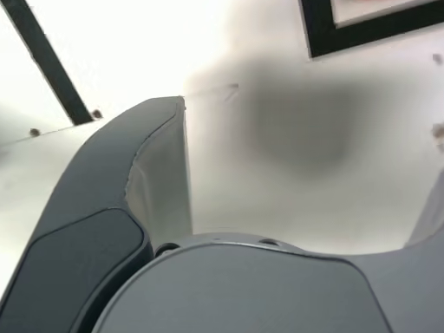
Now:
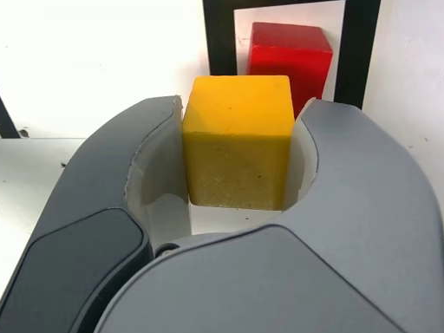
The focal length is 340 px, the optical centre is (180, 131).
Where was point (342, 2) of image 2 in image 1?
out of view
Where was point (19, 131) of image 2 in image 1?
[92, 113]
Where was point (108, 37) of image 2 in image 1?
out of view
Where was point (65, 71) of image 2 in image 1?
[136, 28]
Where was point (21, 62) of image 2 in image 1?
[88, 30]
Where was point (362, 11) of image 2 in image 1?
out of view
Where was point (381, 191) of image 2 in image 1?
out of view
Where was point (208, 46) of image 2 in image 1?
out of view
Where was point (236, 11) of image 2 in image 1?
out of view
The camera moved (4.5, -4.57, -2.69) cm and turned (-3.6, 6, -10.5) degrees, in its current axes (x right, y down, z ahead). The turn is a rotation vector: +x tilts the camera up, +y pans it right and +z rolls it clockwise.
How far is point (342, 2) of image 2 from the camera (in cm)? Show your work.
In image 1: out of view, so can't triangulate
Estimated depth: about 18.7 cm
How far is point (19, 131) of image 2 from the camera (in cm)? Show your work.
In image 1: (92, 113)
Lens distortion: small
Without the rotation = (92, 113) rotated by (3.6, -6, 10.5) degrees = (59, 71)
Shift in y = 71 - 131 = -60 px
Pixels from centre = 71 - 131 = -60 px
Depth = (focal length * move down - pixels from centre * move ahead) / shift = (340 * (-4.57) - (-60) * (-2.69)) / (-60) = (-1553.8 - 161.4) / (-60) = -1715.2 / (-60) = 28.6 cm
